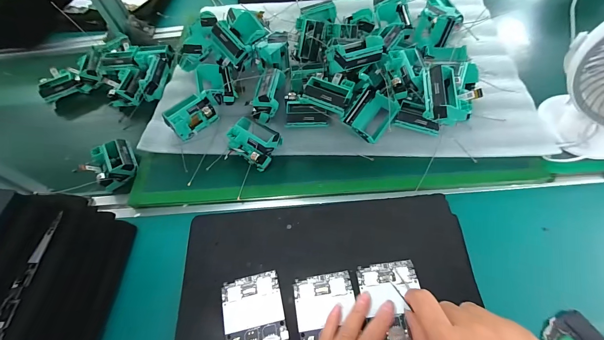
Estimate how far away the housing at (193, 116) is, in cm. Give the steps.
Endpoints: (170, 128), (212, 102)
Real span ≈ 8.1 cm
Apparent span = √((212 - 170)² + (128 - 102)²) = 49 px
Focal length ≈ 280 px
Depth = focal length × real span / apparent span = 280 × 8.1 / 49 = 46.3 cm
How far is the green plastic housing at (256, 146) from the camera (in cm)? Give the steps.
Endpoints: (229, 129), (272, 159)
Real span ≈ 7.9 cm
Apparent span = √((272 - 229)² + (159 - 129)²) = 52 px
Depth = focal length × real span / apparent span = 280 × 7.9 / 52 = 42.5 cm
